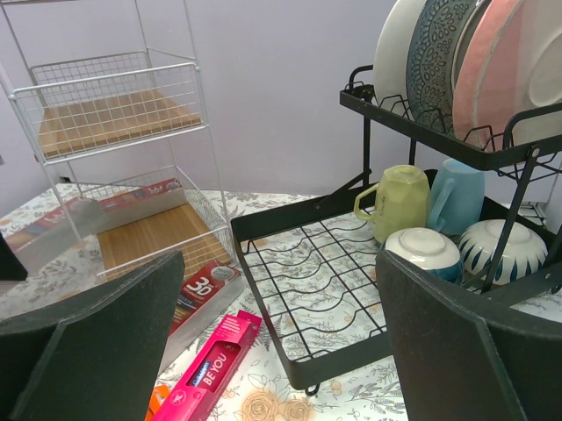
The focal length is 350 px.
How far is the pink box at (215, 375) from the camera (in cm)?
39.2
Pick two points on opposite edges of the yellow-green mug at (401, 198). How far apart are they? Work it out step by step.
Real span ≈ 12.3 cm
Edge pixels: (357, 216), (428, 188)
Span in the image = √((428 − 357)² + (216 − 188)²) = 76 px
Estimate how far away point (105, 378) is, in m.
0.085
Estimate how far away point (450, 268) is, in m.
0.426
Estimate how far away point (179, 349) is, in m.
0.438
